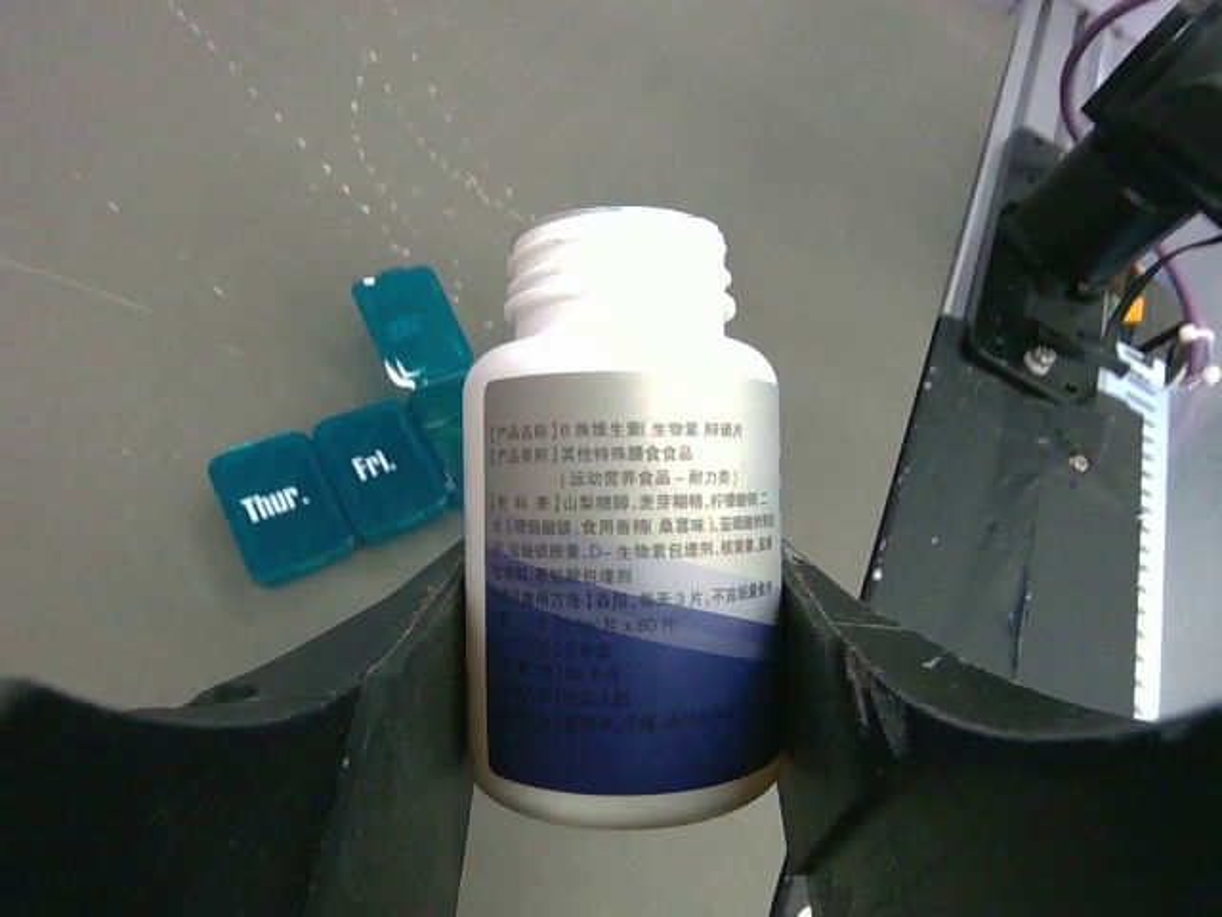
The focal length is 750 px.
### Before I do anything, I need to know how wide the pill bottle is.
4.6 centimeters

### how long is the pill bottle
8.4 centimeters

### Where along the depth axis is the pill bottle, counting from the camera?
9.8 centimeters

